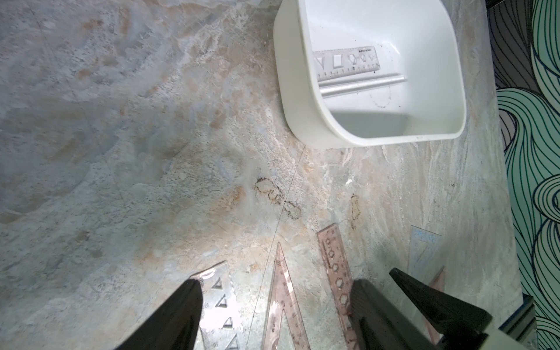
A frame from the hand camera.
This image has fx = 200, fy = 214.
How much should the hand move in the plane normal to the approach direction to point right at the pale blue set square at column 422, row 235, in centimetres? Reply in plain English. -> The alignment correction needed for the pale blue set square at column 422, row 235 in the gripper frame is 22 centimetres to the right and 11 centimetres down.
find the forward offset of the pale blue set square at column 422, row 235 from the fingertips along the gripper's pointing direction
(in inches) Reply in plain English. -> Measured along the approach axis, the fingertips are short of the pale blue set square at column 422, row 235 by 6 inches.
